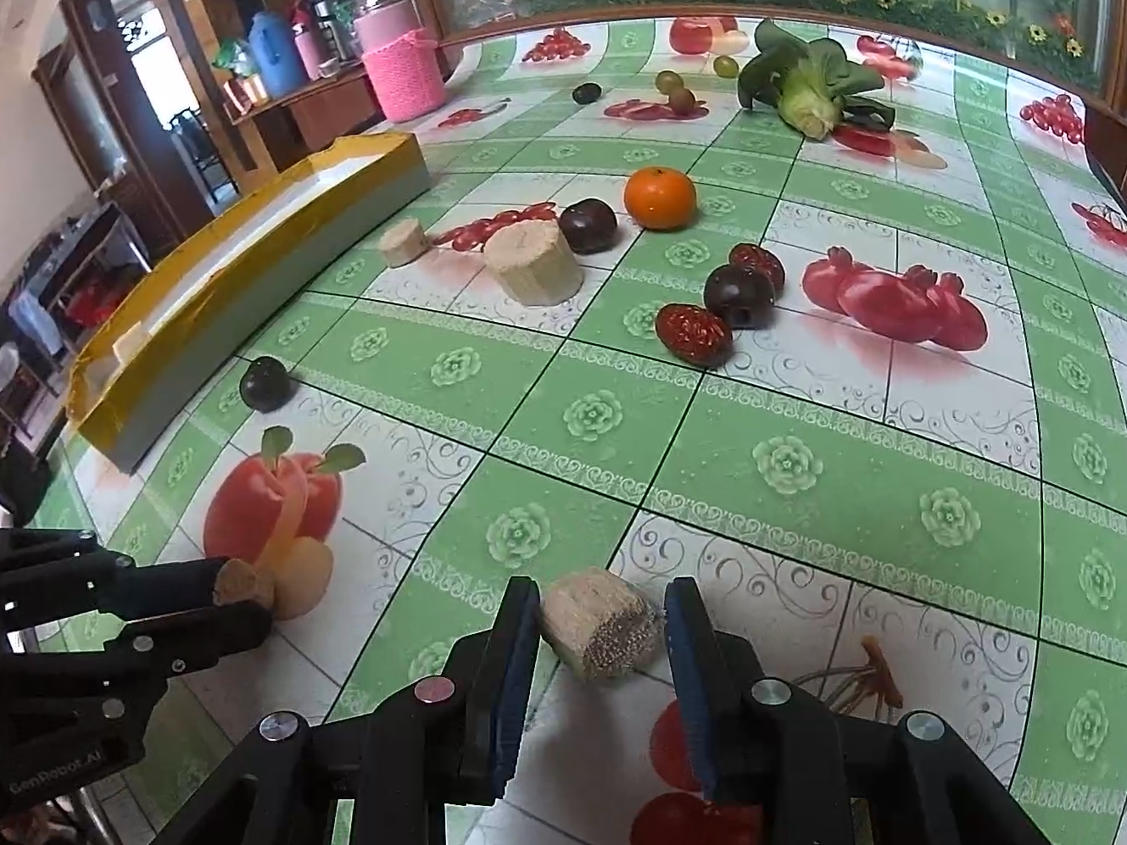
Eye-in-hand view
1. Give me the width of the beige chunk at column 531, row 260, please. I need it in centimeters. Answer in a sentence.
The width across the beige chunk at column 531, row 260 works out to 3.3 cm.
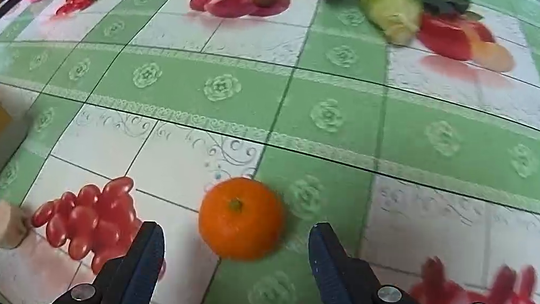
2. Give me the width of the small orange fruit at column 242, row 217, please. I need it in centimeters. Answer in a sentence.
The width across the small orange fruit at column 242, row 217 works out to 3.4 cm.
